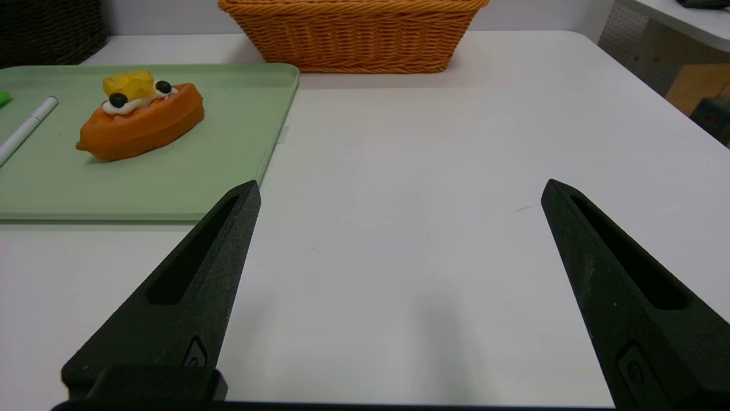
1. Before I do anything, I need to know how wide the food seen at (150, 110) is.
6.7 cm
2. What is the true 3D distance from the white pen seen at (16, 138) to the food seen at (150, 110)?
14.3 cm
